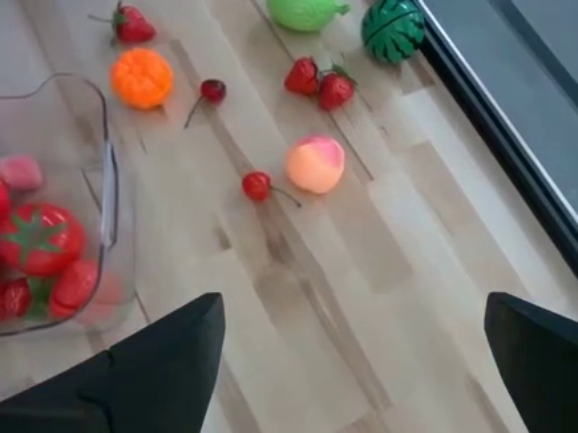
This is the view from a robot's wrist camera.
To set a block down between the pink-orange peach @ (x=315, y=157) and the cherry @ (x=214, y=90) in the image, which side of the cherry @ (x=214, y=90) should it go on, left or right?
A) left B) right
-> B
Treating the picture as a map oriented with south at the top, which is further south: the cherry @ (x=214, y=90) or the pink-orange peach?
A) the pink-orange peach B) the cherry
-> B
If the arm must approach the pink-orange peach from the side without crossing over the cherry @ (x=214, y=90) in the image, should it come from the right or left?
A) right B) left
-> A
